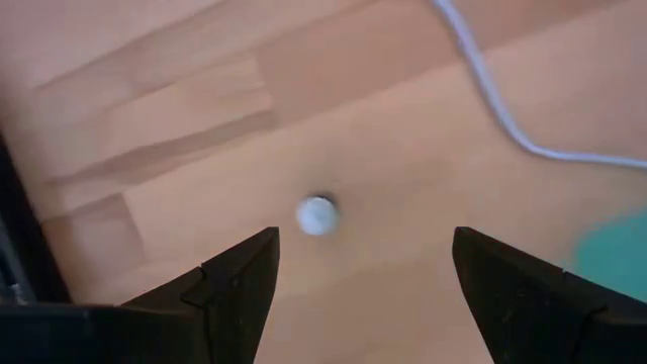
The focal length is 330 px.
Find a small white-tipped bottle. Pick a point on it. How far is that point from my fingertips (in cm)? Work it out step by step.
Where the fingertips would meet: pixel (356, 243), depth: about 11.0 cm
Small white-tipped bottle: pixel (316, 214), depth: about 16.7 cm
Ahead = object depth - fingertip depth = 16.7 - 11.0 = 5.7 cm
Right of the fingertips: about -1.5 cm
Down from the fingertips: about -0.5 cm
Distance = sqrt(ahead^2 + right^2 + down^2) = sqrt(5.7^2 + (-1.5)^2 + (-0.5)^2) = 5.9 cm
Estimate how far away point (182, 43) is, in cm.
18.7
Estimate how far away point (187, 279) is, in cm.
6.9
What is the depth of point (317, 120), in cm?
18.7
